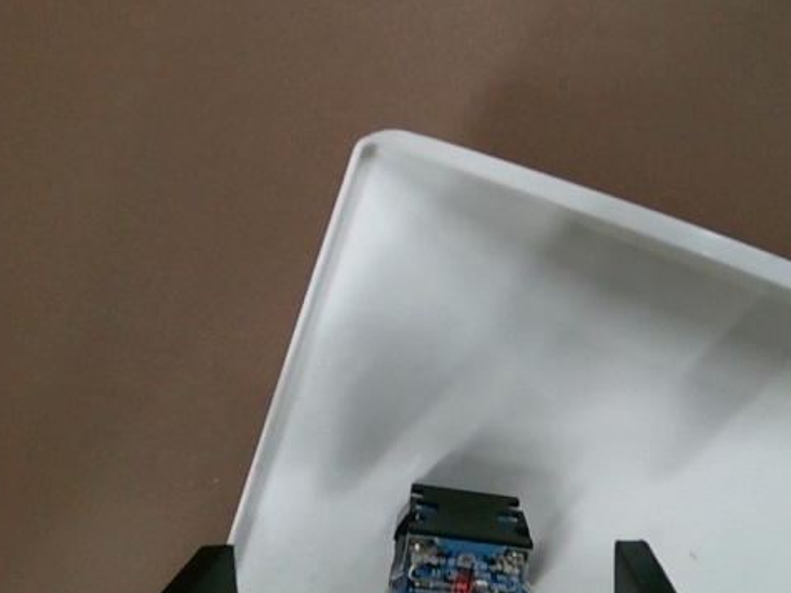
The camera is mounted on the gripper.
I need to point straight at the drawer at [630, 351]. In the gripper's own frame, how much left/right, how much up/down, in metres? 0.076 right / 0.037 up
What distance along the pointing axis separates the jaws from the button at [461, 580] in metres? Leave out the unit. 0.038
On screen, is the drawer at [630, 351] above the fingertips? yes
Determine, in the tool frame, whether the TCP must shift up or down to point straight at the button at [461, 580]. down
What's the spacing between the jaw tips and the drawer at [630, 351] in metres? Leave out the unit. 0.125
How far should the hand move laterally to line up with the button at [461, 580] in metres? 0.009 right
